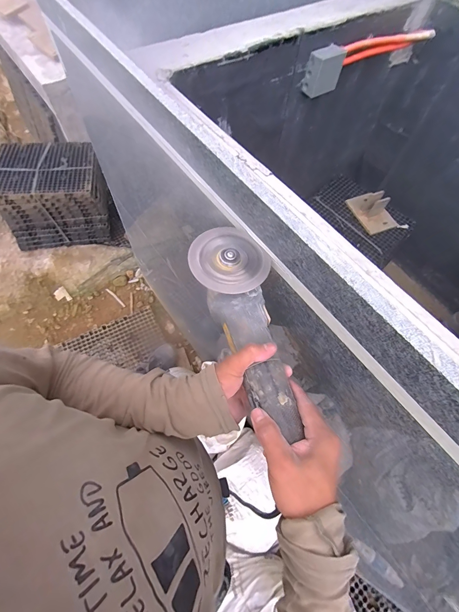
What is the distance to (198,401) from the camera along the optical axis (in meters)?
0.327

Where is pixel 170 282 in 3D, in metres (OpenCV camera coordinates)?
(-0.345, -0.137, 1.721)

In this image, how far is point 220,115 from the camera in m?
0.965

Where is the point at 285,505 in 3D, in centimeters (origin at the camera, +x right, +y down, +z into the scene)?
(5.3, 18.7, 27.7)

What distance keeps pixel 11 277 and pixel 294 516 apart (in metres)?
1.985

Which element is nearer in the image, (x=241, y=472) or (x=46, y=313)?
(x=241, y=472)

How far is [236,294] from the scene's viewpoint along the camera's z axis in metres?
0.371

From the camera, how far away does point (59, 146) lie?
1.854 metres

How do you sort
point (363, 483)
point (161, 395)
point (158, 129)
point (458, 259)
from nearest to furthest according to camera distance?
1. point (161, 395)
2. point (158, 129)
3. point (363, 483)
4. point (458, 259)

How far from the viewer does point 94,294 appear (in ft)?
5.627

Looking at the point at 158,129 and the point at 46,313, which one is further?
the point at 46,313

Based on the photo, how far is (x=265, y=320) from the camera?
39.0cm

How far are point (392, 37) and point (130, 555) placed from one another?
1.610 meters

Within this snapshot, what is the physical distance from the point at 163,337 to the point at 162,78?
1.132 m

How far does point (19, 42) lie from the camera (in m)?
1.836

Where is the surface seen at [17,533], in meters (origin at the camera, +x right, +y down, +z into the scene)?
(-0.115, 0.124, 0.162)

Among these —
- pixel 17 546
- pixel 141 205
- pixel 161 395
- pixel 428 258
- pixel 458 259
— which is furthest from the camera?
pixel 141 205

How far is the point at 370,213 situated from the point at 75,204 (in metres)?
1.598

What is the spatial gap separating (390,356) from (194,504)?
9.96 inches

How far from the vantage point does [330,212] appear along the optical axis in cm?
163.5

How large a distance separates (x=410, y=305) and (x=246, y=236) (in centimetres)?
28.2

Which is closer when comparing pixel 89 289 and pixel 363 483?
pixel 363 483

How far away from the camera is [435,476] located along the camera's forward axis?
3.191ft
